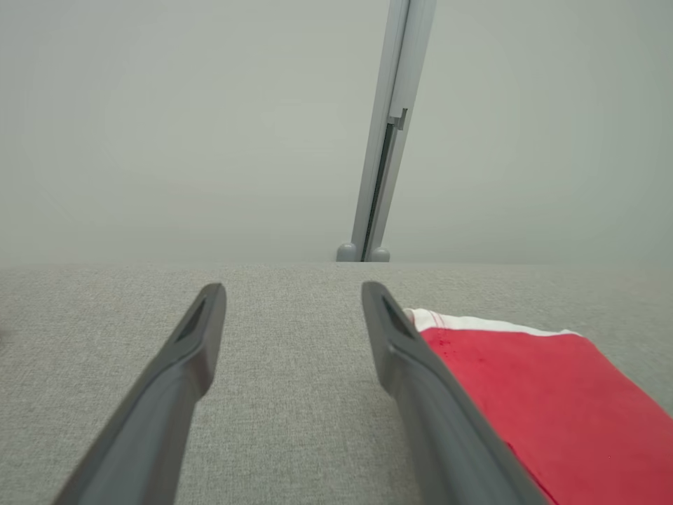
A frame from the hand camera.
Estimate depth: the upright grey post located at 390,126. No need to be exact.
Looks like 25 in.
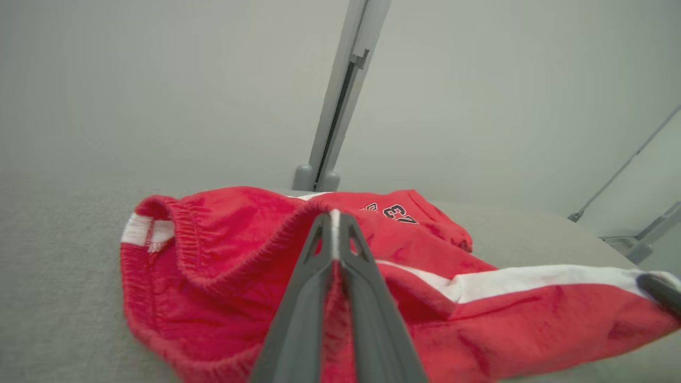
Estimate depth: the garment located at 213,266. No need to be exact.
Looks like 6 in.
